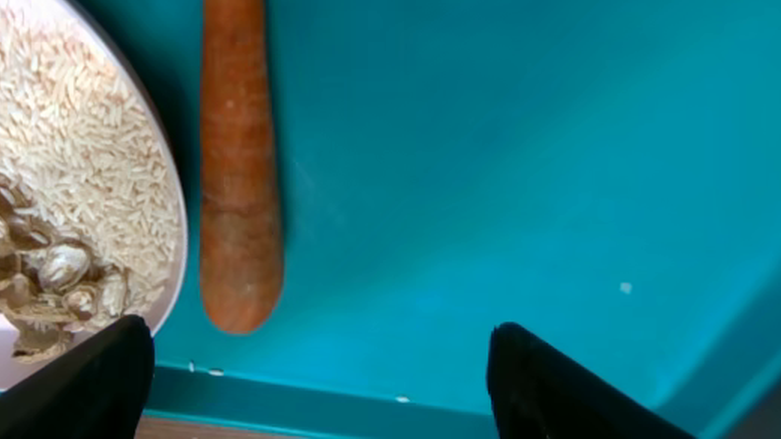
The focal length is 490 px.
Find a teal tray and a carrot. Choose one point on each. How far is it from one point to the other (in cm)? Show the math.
Teal tray: at (535, 65), depth ≈ 14.4 cm
Carrot: at (241, 241), depth ≈ 15.2 cm
Gap across the image ≈ 10.3 cm
Depth gap = 15.2 - 14.4 = 0.8 cm
Total distance = √(gap across the image² + depth gap²) = √(10.3² + 0.8²) = 10.3 cm
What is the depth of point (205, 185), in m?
0.149
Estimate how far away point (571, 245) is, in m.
0.174
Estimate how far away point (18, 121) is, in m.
0.148
